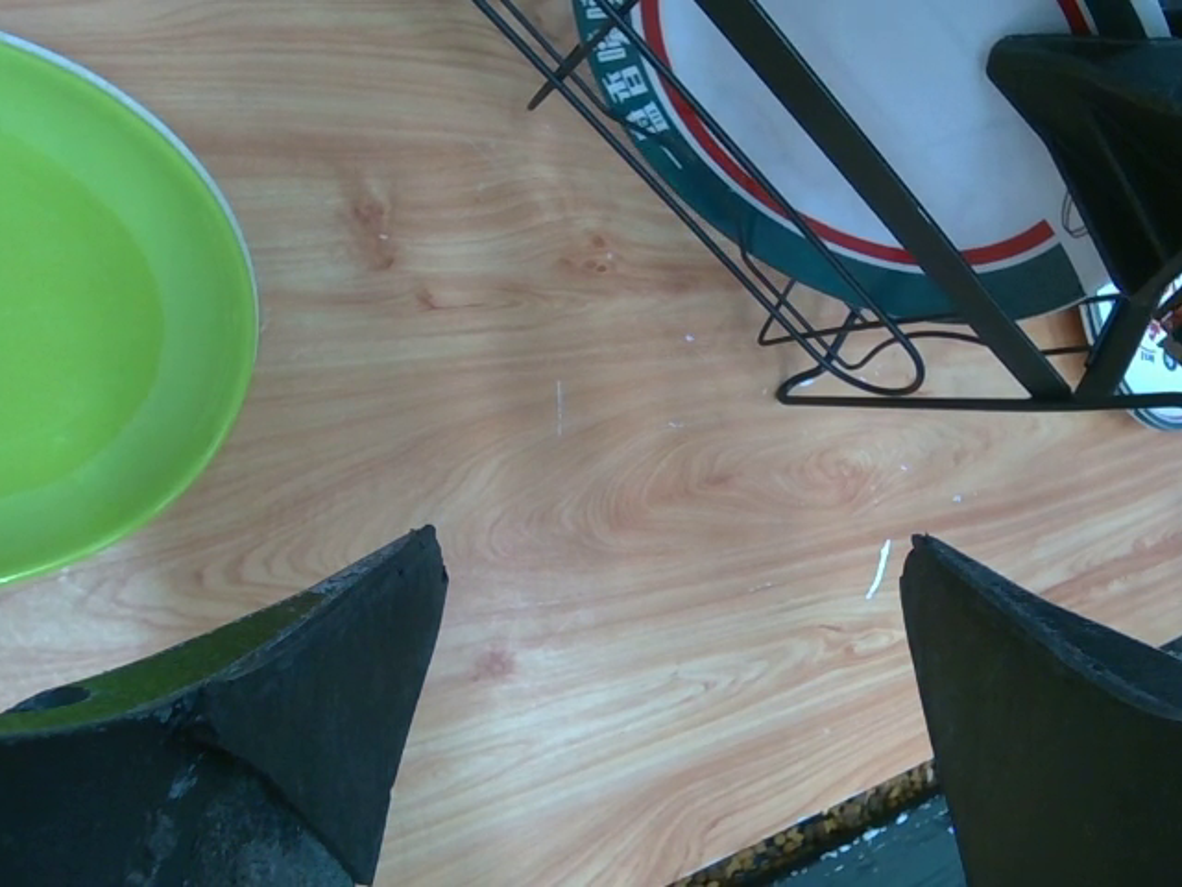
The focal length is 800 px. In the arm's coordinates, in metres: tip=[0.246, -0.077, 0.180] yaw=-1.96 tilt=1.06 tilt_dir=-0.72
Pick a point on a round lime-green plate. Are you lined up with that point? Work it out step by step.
Round lime-green plate: pixel (69, 291)
Going straight down, the gripper lands at: (440, 525)
Offset right in the image ~ -0.116 m
Offset up in the image ~ 0.069 m
Image right, in the arm's axes = (cos(yaw), sin(yaw)) = (cos(-1.96), sin(-1.96)) = (-0.379, -0.925)
Image up, in the arm's axes = (-sin(yaw), cos(yaw)) = (0.925, -0.379)
Move = offset right * image right + offset up * image up = -0.116 * (-0.379, -0.925) + 0.069 * (0.925, -0.379) = (0.108, 0.081) m
Goal = tip + move = (0.246, -0.077) + (0.108, 0.081) = (0.354, 0.004) m
Distance to move = sqrt(0.108**2 + 0.081**2) = 0.135 m
Lined up (within 0.02 m)? 0.135 >= 0.02, so no
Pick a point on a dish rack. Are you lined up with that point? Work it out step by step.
Dish rack: pixel (841, 355)
Going straight down, the gripper lands at: (440, 525)
Offset right in the image ~ 0.199 m
Offset up in the image ~ 0.087 m
Image right, in the arm's axes = (cos(yaw), sin(yaw)) = (cos(-1.96), sin(-1.96)) = (-0.379, -0.925)
Image up, in the arm's axes = (-sin(yaw), cos(yaw)) = (0.925, -0.379)
Move = offset right * image right + offset up * image up = 0.199 * (-0.379, -0.925) + 0.087 * (0.925, -0.379) = (0.005, -0.217) m
Goal = tip + move = (0.246, -0.077) + (0.005, -0.217) = (0.251, -0.294) m
Distance to move = sqrt(0.005**2 + (-0.217)**2) = 0.217 m
Lined up (within 0.02 m)? 0.217 >= 0.02, so no
